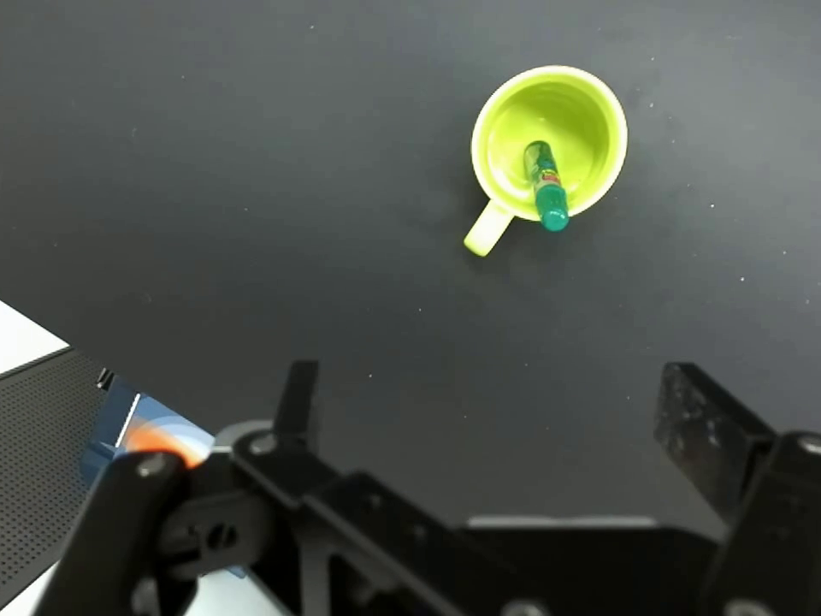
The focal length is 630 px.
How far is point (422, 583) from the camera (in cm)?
7.5
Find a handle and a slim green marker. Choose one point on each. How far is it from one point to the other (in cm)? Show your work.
Handle: at (493, 221), depth: about 39.0 cm
Slim green marker: at (541, 172), depth: about 37.9 cm
Offset across the image: about 3.9 cm
Depth offset = 39.0 - 37.9 = 1.1 cm
Total distance = sqrt(offset across the image^2 + depth offset^2) = sqrt(3.9^2 + 1.1^2) = 4.1 cm
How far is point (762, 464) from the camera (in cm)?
10.4
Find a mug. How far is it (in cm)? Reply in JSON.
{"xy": [557, 108], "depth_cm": 43.7}
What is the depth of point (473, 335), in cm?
49.4
